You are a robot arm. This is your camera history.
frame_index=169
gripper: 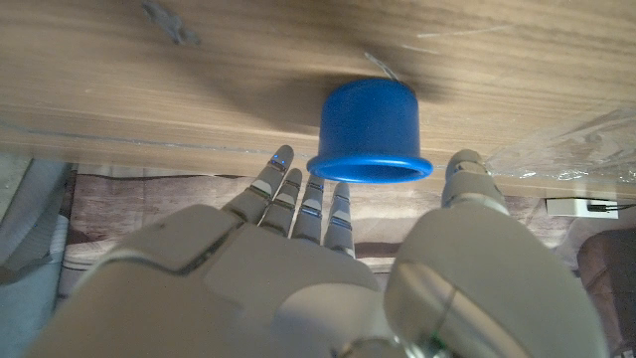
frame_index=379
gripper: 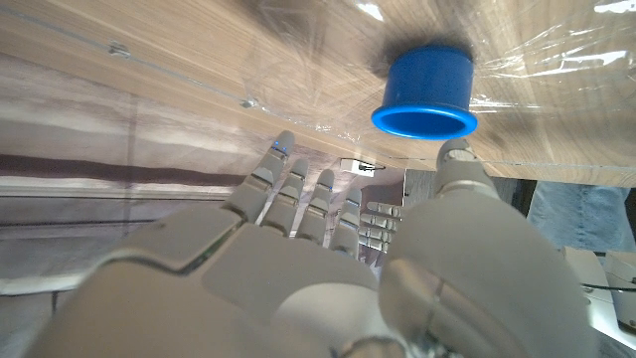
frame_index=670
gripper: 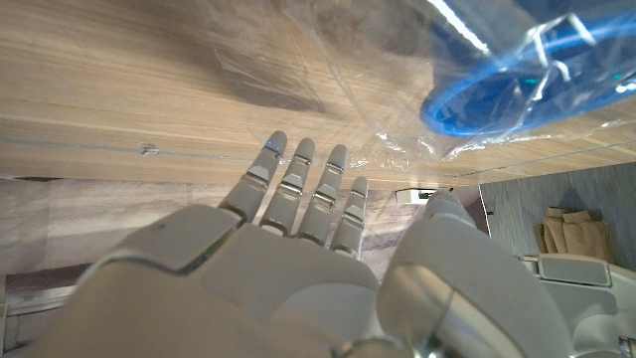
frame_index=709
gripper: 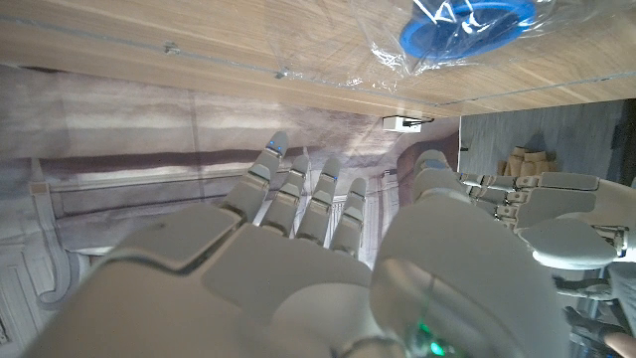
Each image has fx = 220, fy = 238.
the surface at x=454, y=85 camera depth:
0.43 m
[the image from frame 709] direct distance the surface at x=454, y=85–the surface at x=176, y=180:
0.68 m
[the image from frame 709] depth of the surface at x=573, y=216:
0.22 m
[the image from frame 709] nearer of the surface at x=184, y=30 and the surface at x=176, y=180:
the surface at x=184, y=30
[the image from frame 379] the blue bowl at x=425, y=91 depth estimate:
0.16 m
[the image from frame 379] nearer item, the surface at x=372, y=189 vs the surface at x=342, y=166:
the surface at x=342, y=166
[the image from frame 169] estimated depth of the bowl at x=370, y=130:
0.11 m
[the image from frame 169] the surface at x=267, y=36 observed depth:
0.10 m
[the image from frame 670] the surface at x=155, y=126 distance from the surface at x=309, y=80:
0.17 m
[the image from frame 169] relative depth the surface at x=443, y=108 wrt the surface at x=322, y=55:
0.05 m
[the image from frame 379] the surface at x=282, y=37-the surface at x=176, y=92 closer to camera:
the surface at x=282, y=37
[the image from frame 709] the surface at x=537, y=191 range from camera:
0.26 m
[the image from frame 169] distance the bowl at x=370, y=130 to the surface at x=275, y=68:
0.06 m
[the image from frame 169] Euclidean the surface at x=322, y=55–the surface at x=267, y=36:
0.03 m
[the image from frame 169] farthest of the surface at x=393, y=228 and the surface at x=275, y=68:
the surface at x=393, y=228
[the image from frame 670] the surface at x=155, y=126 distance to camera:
0.22 m
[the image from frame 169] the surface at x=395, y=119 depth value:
0.11 m
